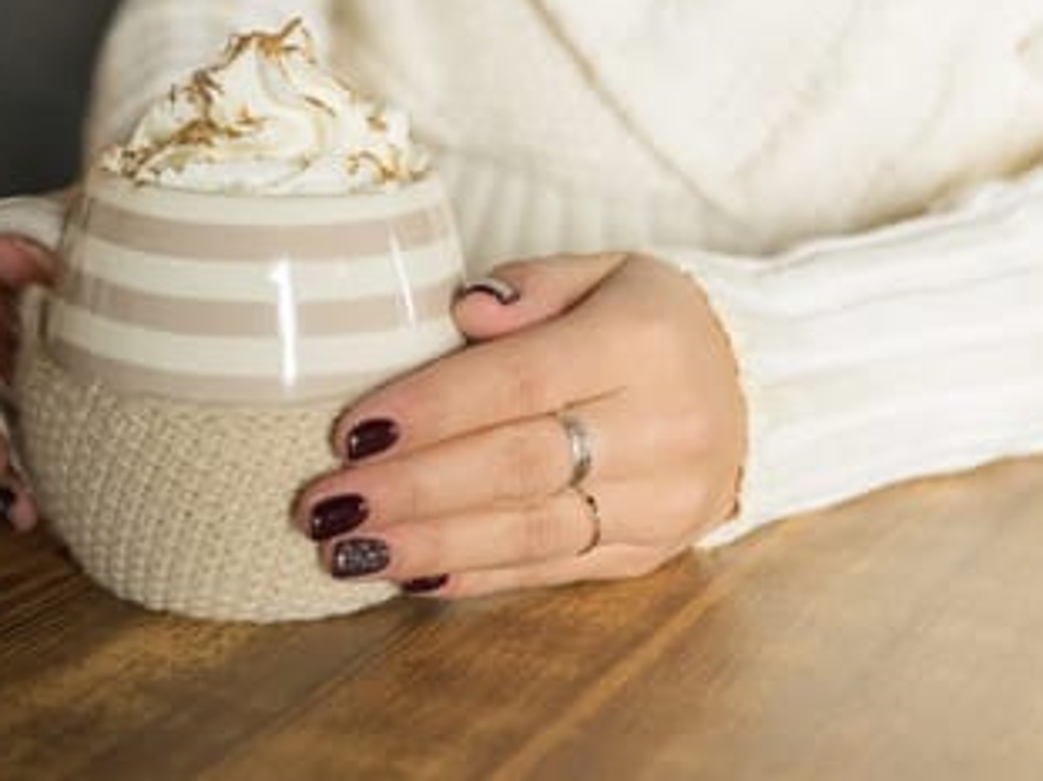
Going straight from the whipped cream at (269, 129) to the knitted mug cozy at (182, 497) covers 9cm.
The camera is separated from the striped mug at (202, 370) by 78cm.
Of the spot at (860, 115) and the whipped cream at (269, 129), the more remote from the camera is the spot at (860, 115).
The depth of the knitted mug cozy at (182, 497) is 79cm.
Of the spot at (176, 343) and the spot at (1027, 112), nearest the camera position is the spot at (176, 343).
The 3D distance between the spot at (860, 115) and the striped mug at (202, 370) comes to 36cm.
